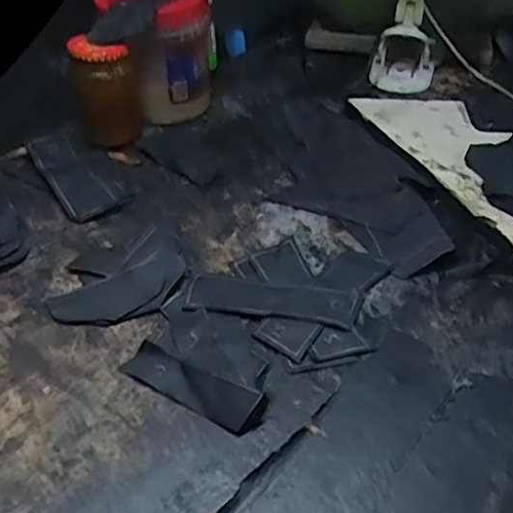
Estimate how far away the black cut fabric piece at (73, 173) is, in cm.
63.6
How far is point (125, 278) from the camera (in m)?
0.526
